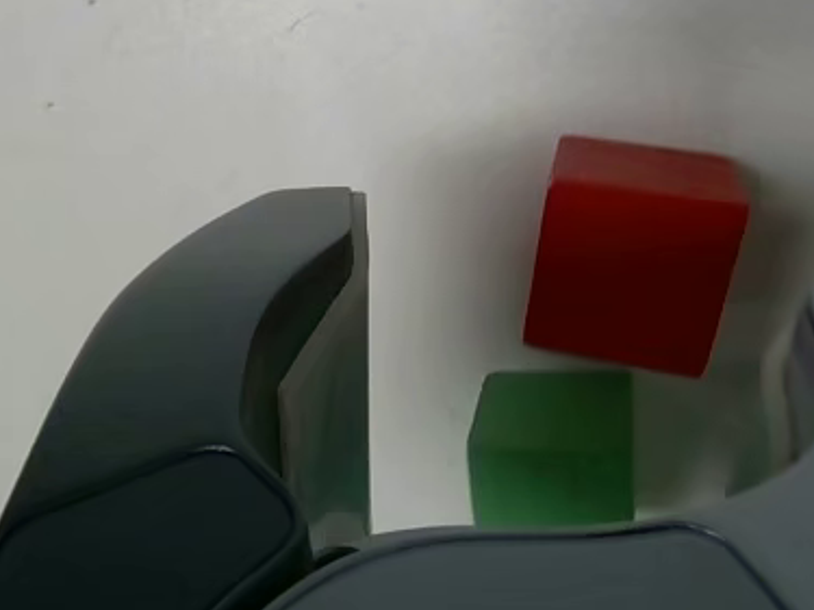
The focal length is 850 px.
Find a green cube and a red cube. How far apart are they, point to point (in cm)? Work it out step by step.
Green cube: pixel (552, 433), depth: about 20.2 cm
Red cube: pixel (643, 222), depth: about 17.2 cm
Gap in the image plane: about 4.9 cm
Depth gap = 20.2 - 17.2 = 3.0 cm
Straight-line distance = sqrt(gap in the image plane^2 + depth gap^2) = sqrt(4.9^2 + 3.0^2) = 5.7 cm
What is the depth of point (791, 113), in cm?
19.2
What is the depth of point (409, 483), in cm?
26.2
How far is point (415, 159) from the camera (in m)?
0.220
